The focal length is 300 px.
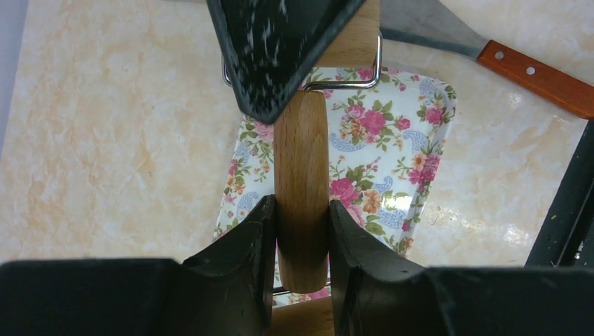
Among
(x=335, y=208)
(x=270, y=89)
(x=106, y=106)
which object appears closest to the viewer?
(x=270, y=89)

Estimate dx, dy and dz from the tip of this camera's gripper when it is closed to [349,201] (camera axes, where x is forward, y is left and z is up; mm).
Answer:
(182, -52, -18)

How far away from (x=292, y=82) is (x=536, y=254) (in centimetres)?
33.1

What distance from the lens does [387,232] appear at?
325 mm

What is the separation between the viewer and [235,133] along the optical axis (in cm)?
36.3

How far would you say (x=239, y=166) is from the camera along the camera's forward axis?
1.173ft

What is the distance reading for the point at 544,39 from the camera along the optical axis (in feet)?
0.926

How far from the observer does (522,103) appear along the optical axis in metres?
0.289

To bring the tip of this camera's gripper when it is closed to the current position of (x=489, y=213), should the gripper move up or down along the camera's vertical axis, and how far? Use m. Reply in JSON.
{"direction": "down", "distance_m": 0.026}

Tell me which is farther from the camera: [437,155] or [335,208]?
[437,155]

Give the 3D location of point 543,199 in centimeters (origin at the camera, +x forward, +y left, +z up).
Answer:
(29.0, -23.5, -3.0)

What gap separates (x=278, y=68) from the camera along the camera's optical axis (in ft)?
0.290

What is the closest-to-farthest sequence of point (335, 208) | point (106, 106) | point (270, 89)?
point (270, 89), point (335, 208), point (106, 106)

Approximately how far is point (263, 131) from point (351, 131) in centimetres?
10.0

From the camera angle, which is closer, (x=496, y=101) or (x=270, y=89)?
(x=270, y=89)

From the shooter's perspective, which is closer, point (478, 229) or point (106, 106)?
point (478, 229)

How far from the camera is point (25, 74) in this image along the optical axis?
1.435ft

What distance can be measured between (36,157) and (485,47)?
1.955 feet

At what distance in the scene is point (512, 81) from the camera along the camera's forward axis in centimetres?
28.9

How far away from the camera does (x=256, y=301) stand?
0.073 meters

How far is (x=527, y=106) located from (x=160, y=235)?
0.444 metres

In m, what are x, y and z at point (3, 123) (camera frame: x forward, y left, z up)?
(0.449, 0.447, 0.067)

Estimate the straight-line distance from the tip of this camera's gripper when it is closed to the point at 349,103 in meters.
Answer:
0.204

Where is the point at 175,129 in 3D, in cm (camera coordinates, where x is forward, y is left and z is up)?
(38.3, 16.1, 4.8)

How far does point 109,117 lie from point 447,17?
42.8 centimetres

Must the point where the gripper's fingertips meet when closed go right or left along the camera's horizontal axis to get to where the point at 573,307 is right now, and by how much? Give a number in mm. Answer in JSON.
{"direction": "right", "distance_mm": 27}

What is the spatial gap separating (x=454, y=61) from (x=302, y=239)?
0.269m
